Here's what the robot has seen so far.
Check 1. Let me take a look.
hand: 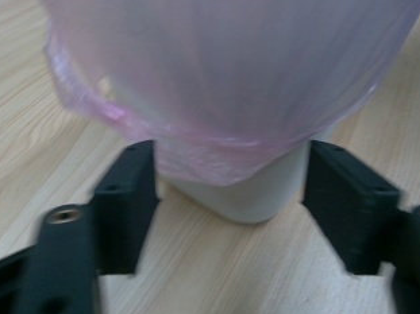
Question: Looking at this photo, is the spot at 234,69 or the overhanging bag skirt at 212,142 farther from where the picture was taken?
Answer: overhanging bag skirt at 212,142

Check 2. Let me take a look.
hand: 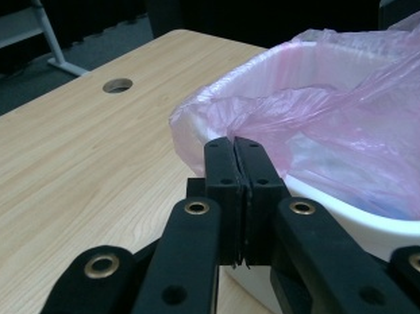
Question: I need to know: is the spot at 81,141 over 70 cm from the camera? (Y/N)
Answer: N

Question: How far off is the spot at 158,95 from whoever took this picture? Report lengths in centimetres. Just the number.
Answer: 45.3

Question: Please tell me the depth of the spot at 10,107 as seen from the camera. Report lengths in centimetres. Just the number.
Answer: 164.2

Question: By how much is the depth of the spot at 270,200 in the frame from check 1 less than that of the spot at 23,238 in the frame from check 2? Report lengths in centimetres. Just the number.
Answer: 12.4

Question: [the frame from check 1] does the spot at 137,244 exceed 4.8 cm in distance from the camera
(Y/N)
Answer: Y

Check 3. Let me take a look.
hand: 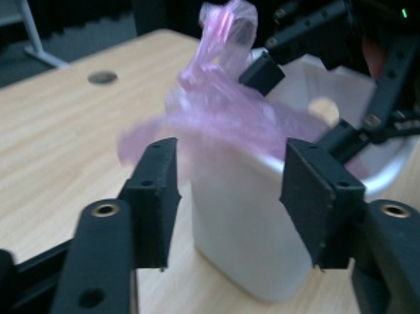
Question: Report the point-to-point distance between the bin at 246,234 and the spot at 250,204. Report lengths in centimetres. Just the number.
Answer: 3.1

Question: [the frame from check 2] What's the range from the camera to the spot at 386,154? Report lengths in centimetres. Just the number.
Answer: 15.8

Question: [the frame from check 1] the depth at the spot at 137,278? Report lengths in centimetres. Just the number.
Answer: 14.7

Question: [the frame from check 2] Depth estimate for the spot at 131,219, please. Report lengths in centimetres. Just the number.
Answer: 28.7

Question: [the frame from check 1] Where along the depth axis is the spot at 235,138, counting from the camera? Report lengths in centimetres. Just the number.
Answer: 10.5

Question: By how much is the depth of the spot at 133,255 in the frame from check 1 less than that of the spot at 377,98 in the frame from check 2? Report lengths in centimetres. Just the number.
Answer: 8.4

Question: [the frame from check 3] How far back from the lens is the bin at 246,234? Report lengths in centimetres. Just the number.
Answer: 19.7

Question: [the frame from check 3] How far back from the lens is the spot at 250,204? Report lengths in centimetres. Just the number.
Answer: 17.7

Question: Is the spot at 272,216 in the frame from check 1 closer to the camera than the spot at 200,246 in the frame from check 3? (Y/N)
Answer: Y

